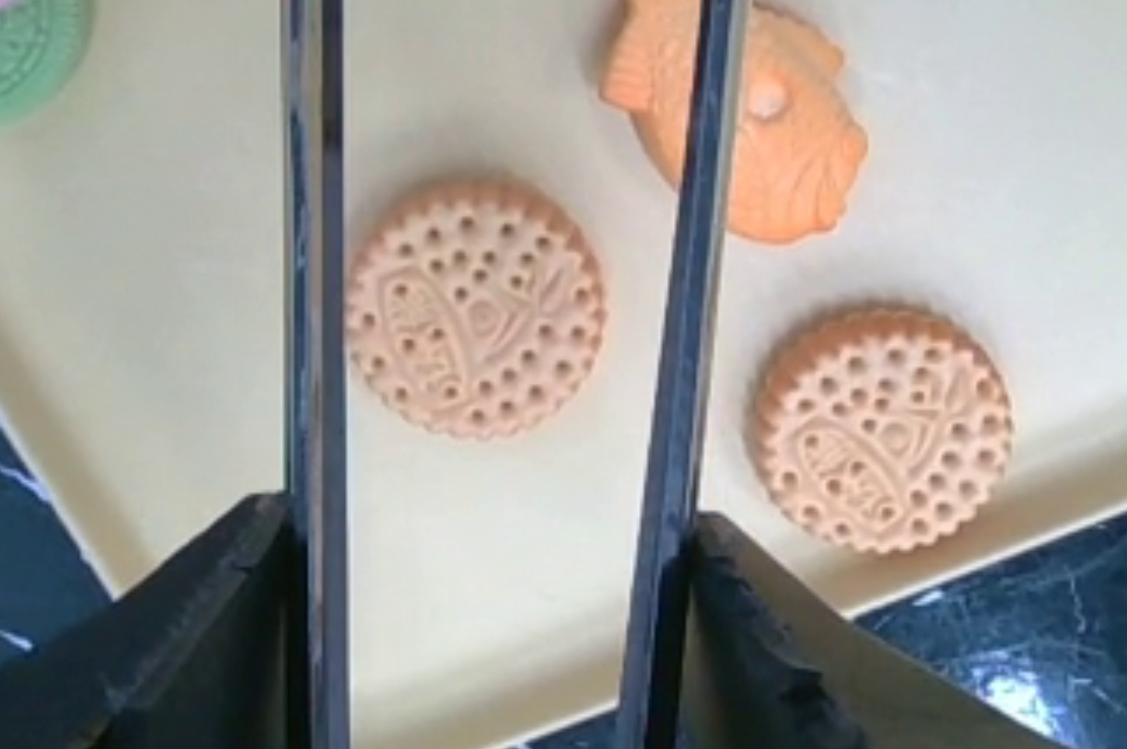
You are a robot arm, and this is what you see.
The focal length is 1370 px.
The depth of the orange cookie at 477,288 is 245 mm.
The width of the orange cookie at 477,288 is 46 mm.
